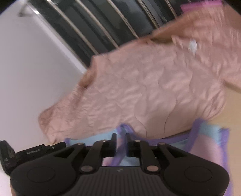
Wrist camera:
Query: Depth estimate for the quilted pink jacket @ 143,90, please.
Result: 11 in
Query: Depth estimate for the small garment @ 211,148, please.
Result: 4 in
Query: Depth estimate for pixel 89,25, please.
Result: 25 in
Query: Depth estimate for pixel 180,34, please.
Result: 13 in
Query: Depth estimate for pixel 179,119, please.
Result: 7 in
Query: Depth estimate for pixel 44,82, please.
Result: 21 in
